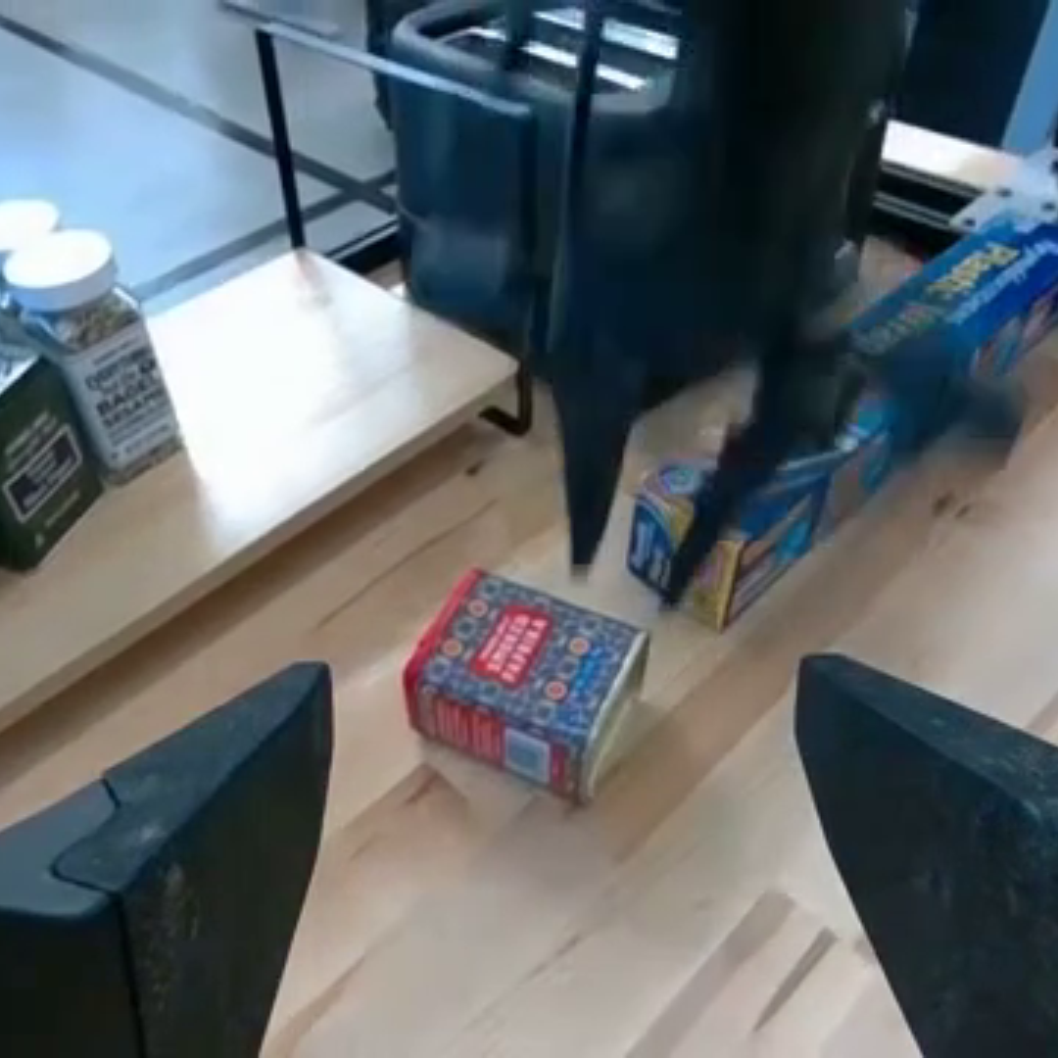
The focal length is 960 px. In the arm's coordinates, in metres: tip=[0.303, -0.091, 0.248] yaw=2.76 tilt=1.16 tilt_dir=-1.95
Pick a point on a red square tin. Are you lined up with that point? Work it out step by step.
Red square tin: pixel (527, 683)
Where the gripper would land if lowered straight down: below the picture
Gap right in the picture: about 0.009 m
Gap up in the picture: about 0.155 m
Picture right, in the arm's axes = (cos(yaw), sin(yaw)) = (cos(2.76), sin(2.76)) = (-0.928, 0.372)
Picture up, in the arm's axes = (-sin(yaw), cos(yaw)) = (-0.372, -0.928)
Move = gap right * picture right + gap up * picture up = 0.009 * (-0.928, 0.372) + 0.155 * (-0.372, -0.928) = (-0.066, -0.140) m
Target = tip + move = (0.303, -0.091) + (-0.066, -0.140) = (0.237, -0.231) m
Distance to move = sqrt((-0.066)^2 + (-0.140)^2) = 0.155 m
Lined up (within 0.02 m)? 0.155 >= 0.02, so no
